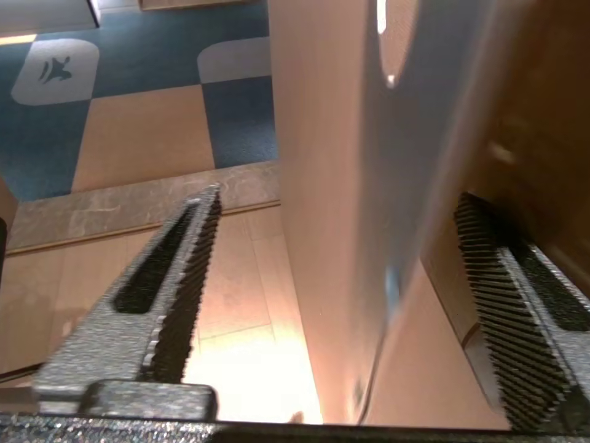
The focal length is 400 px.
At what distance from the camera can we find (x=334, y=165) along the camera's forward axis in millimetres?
427

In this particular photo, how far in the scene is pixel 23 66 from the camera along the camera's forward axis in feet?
7.249

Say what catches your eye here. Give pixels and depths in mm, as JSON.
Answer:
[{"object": "sign", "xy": [429, 141], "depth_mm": 190}]

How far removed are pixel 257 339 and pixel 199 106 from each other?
47.90 inches

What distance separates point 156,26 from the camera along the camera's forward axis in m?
2.528

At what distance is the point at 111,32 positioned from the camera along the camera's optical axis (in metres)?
2.487

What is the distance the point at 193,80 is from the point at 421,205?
2.044m

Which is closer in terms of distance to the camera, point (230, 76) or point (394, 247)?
point (394, 247)

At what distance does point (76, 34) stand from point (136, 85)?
33.66 inches

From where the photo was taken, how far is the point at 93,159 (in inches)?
63.96

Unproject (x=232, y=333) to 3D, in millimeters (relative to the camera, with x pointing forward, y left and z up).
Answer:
(1098, 177, -308)

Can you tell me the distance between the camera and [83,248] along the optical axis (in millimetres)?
1308

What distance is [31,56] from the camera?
229.0 cm

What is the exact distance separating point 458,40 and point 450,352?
0.151 metres

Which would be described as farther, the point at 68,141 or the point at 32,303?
the point at 68,141

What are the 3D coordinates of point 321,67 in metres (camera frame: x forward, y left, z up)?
(0.423, -0.027, 0.164)

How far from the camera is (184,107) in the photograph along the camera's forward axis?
1.864 meters

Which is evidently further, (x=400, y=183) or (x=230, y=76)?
(x=230, y=76)
